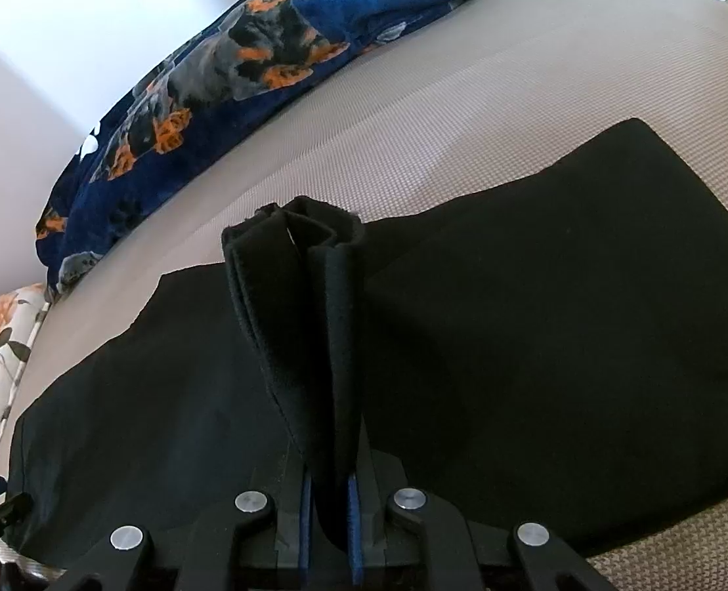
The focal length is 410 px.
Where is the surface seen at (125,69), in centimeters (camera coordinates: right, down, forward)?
(-38.7, -39.2, 51.6)

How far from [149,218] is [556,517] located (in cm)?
60.3

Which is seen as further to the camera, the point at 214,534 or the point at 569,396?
the point at 569,396

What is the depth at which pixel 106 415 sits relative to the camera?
0.803 feet

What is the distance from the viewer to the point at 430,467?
12.9 centimetres

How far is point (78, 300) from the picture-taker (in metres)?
0.531

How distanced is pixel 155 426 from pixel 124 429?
36 millimetres

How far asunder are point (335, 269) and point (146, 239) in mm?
497

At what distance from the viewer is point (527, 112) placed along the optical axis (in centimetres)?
22.8

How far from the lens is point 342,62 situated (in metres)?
0.458

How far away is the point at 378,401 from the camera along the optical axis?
152 mm

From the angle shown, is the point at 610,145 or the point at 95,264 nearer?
the point at 610,145

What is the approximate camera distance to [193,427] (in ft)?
0.655

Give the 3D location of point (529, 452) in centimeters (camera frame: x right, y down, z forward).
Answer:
(5.4, 4.9, 11.6)

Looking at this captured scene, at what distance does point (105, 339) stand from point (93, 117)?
0.472 meters

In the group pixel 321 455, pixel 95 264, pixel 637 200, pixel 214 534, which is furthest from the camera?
pixel 95 264

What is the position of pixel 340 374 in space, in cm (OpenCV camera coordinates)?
(-0.5, 1.6, 8.1)

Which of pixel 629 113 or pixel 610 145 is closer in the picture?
pixel 610 145

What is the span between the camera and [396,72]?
14.59 inches

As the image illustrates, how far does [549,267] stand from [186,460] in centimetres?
20.0

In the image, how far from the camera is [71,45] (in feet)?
1.478

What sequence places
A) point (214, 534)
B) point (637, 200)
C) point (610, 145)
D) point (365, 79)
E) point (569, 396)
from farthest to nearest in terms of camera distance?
1. point (365, 79)
2. point (610, 145)
3. point (637, 200)
4. point (569, 396)
5. point (214, 534)

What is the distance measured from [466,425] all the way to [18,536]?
1.274 feet
